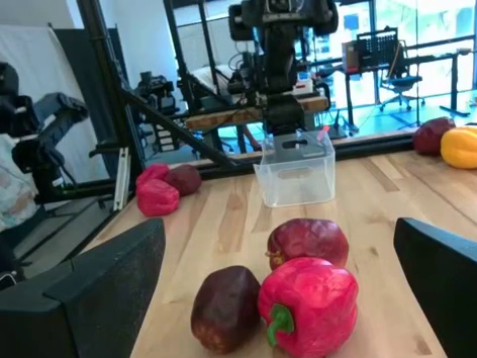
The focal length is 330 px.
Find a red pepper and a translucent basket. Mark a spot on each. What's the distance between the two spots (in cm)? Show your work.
Red pepper: pixel (309, 288), depth: about 24.8 cm
Translucent basket: pixel (295, 170), depth: about 52.6 cm
Difference in the image plane: about 10.2 cm
Depth difference = 52.6 - 24.8 = 27.8 cm
Total distance = sqrt(difference in the image plane^2 + depth difference^2) = sqrt(10.2^2 + 27.8^2) = 29.6 cm
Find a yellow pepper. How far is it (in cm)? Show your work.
Location: (468, 142)
Edges: (468, 126), (468, 168)
Size in pixels = 168 - 126 = 42 px
Physical size: about 7.4 cm
Distance = focal length * physical size / size in pixels = 330 * 7.4 / 42 = 58.1 cm
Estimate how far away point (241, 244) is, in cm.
47.8
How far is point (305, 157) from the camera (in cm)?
57.0
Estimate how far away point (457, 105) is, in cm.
378.0
